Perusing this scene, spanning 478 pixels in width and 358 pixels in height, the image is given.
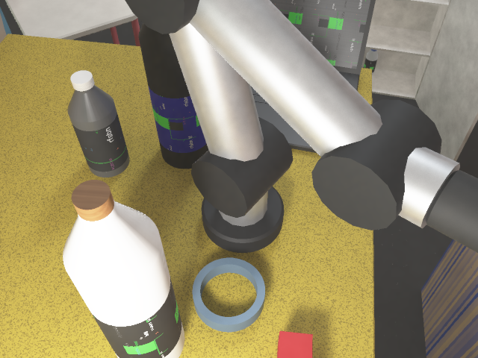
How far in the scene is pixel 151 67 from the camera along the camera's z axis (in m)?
0.650

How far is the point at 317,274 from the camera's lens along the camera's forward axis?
67.6 cm

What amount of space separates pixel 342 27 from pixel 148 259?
66.9cm

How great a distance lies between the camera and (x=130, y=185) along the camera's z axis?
30.72 inches

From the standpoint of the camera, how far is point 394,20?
84.61 inches

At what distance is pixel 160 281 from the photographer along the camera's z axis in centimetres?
45.6

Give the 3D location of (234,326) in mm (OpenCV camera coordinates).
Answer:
(-6, 188, 611)

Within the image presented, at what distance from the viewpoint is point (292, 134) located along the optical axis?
834 mm

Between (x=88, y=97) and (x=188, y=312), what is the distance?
332mm

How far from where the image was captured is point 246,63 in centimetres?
46.0

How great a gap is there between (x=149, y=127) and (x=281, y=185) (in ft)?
0.871

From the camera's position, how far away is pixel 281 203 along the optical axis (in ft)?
2.332

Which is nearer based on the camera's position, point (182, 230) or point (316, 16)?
point (182, 230)

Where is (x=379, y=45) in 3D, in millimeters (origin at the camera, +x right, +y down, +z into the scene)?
(610, -580, 2087)

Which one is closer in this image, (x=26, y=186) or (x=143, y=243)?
(x=143, y=243)

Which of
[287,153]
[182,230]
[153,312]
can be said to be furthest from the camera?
[182,230]

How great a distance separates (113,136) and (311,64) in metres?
0.387
